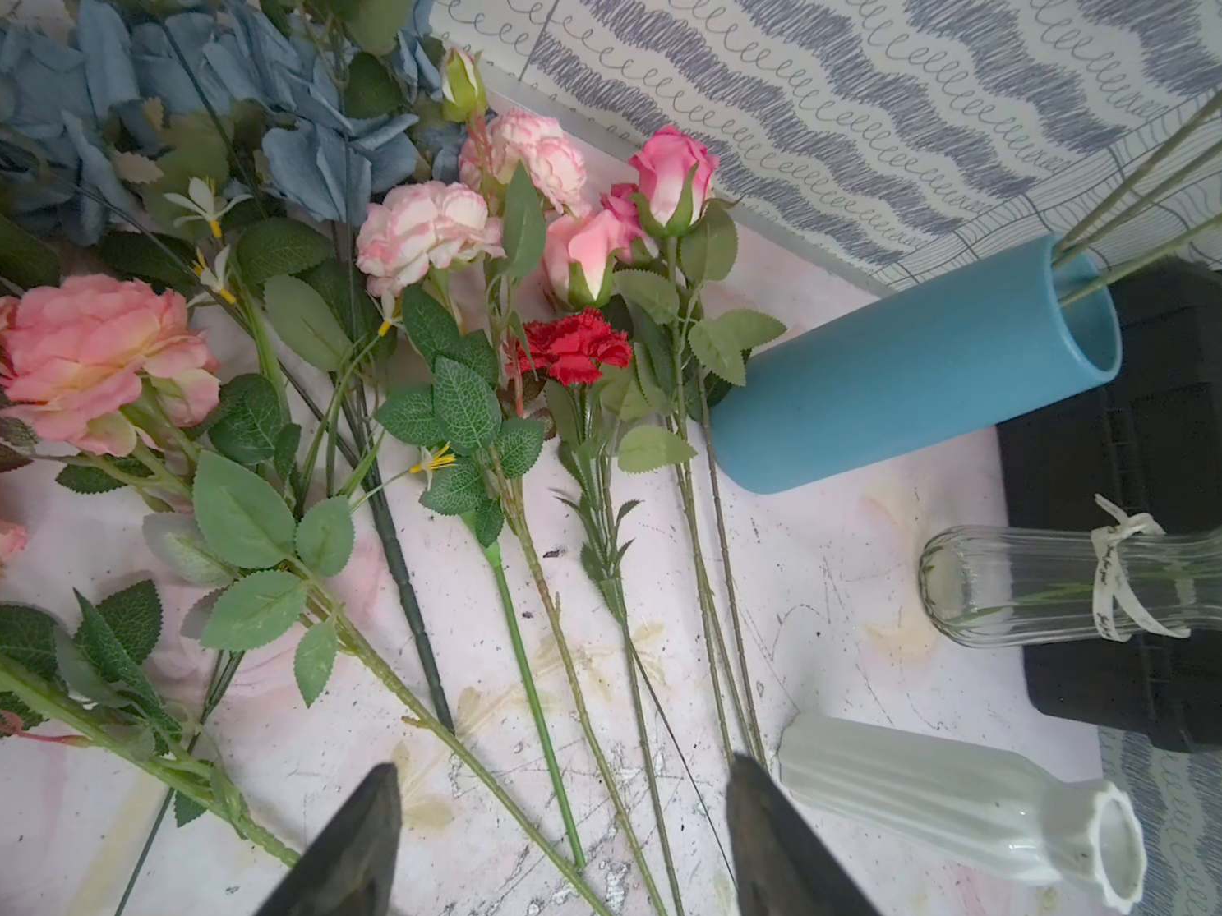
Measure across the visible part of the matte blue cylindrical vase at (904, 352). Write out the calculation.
Real size ≈ 8.0 cm
Edges: (884, 299), (938, 441)
Size in pixels = √((938 - 884)² + (441 - 299)²) = 152 px
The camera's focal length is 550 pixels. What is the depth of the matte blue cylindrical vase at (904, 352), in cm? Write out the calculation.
Distance from the camera = focal length × real size / size in pixels = 550 × 8.0 / 152 = 28.9 cm
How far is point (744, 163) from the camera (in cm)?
47.5
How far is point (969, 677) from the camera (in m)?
0.53
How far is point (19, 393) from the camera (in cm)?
19.5
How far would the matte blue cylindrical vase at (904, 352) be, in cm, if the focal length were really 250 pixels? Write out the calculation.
Distance from the camera = focal length × real size / size in pixels = 250 × 8.0 / 152 = 13.2 cm
